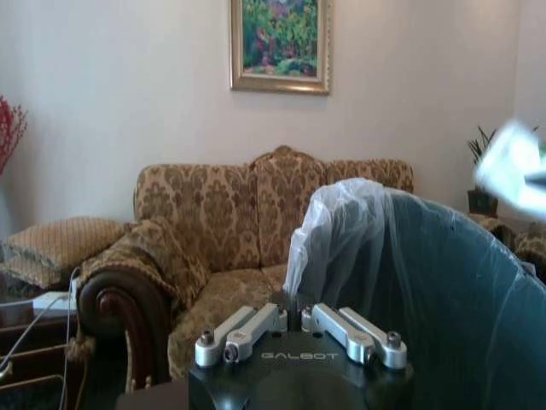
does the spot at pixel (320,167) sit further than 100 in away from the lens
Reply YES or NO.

NO

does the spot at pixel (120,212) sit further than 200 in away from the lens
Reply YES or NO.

NO

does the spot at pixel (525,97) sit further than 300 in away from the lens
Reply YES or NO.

NO

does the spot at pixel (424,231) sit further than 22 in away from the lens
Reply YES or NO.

NO

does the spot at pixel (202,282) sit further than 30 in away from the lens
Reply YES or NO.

YES

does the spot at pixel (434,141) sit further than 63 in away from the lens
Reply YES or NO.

YES

